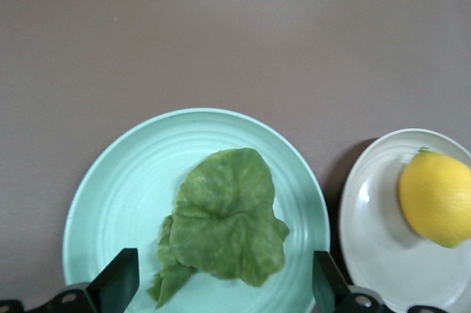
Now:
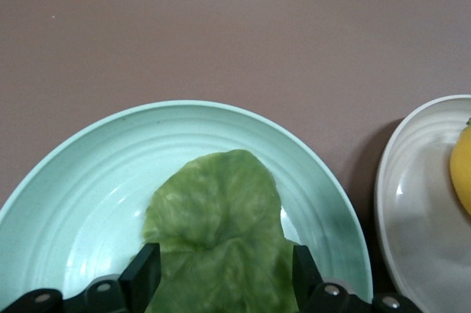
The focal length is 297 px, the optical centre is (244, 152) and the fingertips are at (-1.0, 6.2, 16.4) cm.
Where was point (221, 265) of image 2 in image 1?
[230, 230]
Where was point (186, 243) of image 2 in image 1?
[205, 212]
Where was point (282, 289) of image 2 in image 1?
[270, 250]
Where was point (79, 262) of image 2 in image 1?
[129, 216]
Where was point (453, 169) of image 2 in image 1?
[401, 183]
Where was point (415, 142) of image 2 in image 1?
[380, 158]
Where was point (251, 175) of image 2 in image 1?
[257, 170]
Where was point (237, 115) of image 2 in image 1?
[252, 124]
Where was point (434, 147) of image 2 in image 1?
[393, 164]
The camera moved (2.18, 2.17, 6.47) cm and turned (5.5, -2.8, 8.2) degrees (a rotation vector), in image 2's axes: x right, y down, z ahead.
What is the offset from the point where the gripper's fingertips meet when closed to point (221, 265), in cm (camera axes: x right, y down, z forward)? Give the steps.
In image 1: (230, 230)
Lens distortion: small
Without the rotation = (230, 230) rotated by (-5.5, 2.8, -8.2) degrees = (258, 261)
Parallax in x = 258 − 221 = 37 px
Pixels from centre = 258 − 244 = 14 px
Depth = (focal length × move right − pixels from centre × move ahead) / parallax = (297 × 2.18 − 14 × 6.47) / 37 = (647.46 − 90.58) / 37 = 556.88 / 37 = 15.1 cm
Right of the camera = (x − centre x) × depth / focal length = (221 − 244) × 15.1 / 297 = -1.2 cm
Down from the camera = (y − centre y) × depth / focal length = (265 − 152) × 15.1 / 297 = 5.7 cm
From the fingertips = (right, down, depth) − fingertips = (-1.2, 5.7, 15.1) − (-1.0, 6.2, 16.4) = (-0.2, -0.5, -1.3) cm
If I closed now, would that point be between the fingertips? yes
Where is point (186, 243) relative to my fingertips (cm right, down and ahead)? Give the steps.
In image 1: (205, 212)
Lens distortion: small
Without the rotation = (205, 212) rotated by (-5.5, 2.8, -8.2) degrees = (230, 246)
Parallax in x = 230 − 186 = 44 px
Pixels from centre = 230 − 244 = -14 px
Depth = (focal length × move right − pixels from centre × move ahead) / parallax = (297 × 2.18 − (-14) × 6.47) / 44 = (647.46 − (-90.58)) / 44 = 738.04 / 44 = 16.8 cm
Right of the camera = (x − centre x) × depth / focal length = (186 − 244) × 16.8 / 297 = -3.3 cm
Down from the camera = (y − centre y) × depth / focal length = (243 − 152) × 16.8 / 297 = 5.1 cm
From the fingertips = (right, down, depth) − fingertips = (-3.3, 5.1, 16.8) − (-1.0, 6.2, 16.4) = (-2.3, -1.1, 0.4) cm
If I closed now, would that point be between the fingertips? maybe
